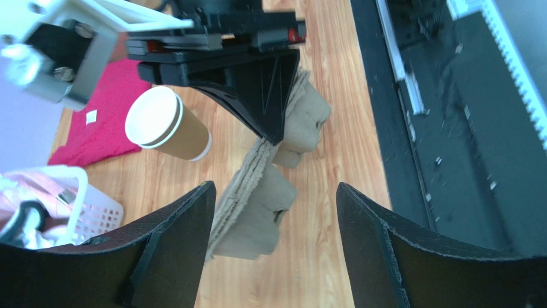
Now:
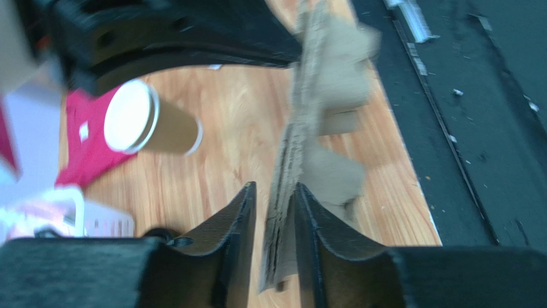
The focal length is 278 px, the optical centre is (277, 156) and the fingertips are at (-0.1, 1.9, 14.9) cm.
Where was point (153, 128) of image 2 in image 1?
[173, 132]
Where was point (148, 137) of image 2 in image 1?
[166, 139]
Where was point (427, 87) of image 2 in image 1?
[415, 151]
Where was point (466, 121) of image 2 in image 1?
[441, 186]
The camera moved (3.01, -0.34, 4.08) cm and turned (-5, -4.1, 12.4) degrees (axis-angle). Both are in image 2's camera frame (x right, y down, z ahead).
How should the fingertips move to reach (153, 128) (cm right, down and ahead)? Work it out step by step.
Match in image 1: (173, 132)
Lens distortion: small
Corrected for the turn = (173, 132) rotated by (5, 4.1, -12.4) degrees = (189, 129)
Disparity in x = 189 - 153 = 36 px
Pixels from centre = 189 - 277 = -88 px
Depth = (focal length * move right - pixels from centre * move ahead) / disparity = (278 * 3.01 - (-88) * 4.08) / 36 = (836.78 - (-359.04)) / 36 = 1195.82 / 36 = 33.2 cm
Right of the camera: about -15.0 cm
Down from the camera: about -3.4 cm
Offset = (right, down, depth) - fingertips = (-15.0, -3.4, 33.2) - (-0.1, 1.9, 14.9) = (-14.9, -5.3, 18.3) cm
Between the fingers? no
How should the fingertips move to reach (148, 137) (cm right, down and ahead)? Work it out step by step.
Match in image 1: (166, 139)
Lens distortion: small
Corrected for the turn = (166, 139) rotated by (5, 4.1, -12.4) degrees = (184, 137)
Disparity in x = 184 - 148 = 36 px
Pixels from centre = 184 - 277 = -93 px
Depth = (focal length * move right - pixels from centre * move ahead) / disparity = (278 * 3.01 - (-93) * 4.08) / 36 = (836.78 - (-379.44)) / 36 = 1216.22 / 36 = 33.8 cm
Right of the camera = (x - centre x) * depth / focal length = (148 - 277) * 33.8 / 278 = -15.7 cm
Down from the camera = (y - centre y) * depth / focal length = (137 - 156) * 33.8 / 278 = -2.3 cm
Offset = (right, down, depth) - fingertips = (-15.7, -2.3, 33.8) - (-0.1, 1.9, 14.9) = (-15.6, -4.2, 18.9) cm
Between the fingers? no
